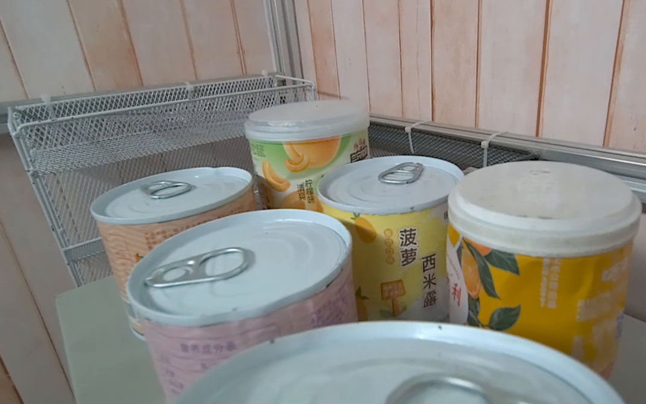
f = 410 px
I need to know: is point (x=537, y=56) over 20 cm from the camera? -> Yes.
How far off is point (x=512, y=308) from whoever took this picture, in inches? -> Approximately 4.9 in.
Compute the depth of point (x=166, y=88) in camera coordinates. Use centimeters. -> Depth: 58.1 cm.
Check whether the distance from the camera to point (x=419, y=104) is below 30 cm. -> No.
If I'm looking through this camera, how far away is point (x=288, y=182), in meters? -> About 0.237 m from the camera.
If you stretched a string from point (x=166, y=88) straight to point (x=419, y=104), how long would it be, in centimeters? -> I'd say 33.0 cm.
